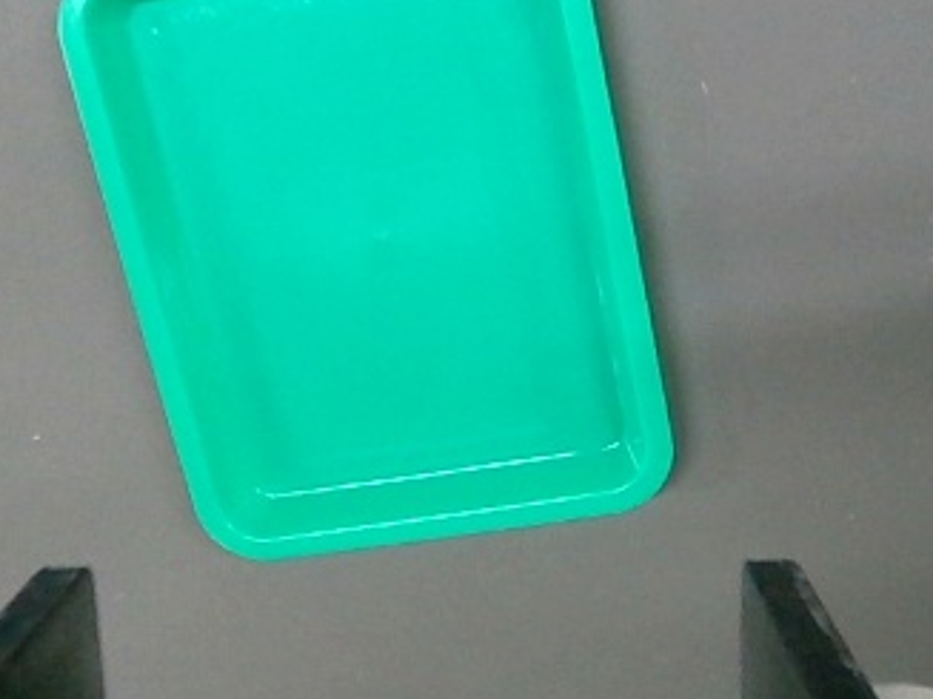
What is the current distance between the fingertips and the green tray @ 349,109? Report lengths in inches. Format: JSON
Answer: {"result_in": 17.0}
